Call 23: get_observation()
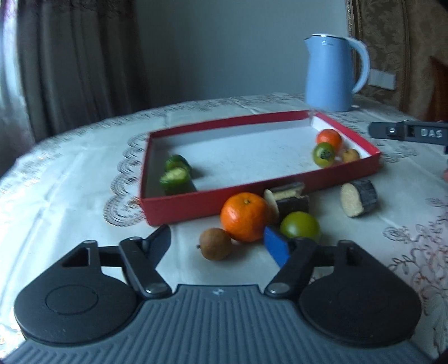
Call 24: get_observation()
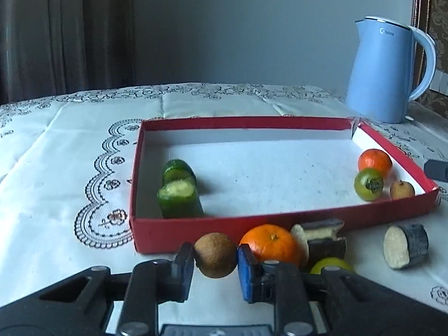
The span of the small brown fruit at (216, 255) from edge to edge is 21 millimeters.
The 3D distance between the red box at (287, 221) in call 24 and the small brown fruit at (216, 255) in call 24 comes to 78 millimeters.
